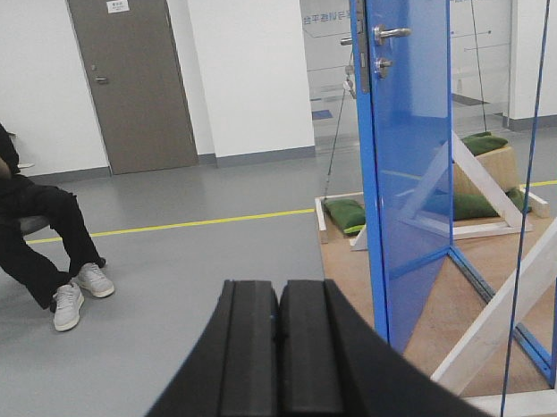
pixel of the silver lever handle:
x=389, y=32
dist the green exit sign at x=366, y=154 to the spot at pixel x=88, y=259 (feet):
can't see any green exit sign
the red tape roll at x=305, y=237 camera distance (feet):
not visible
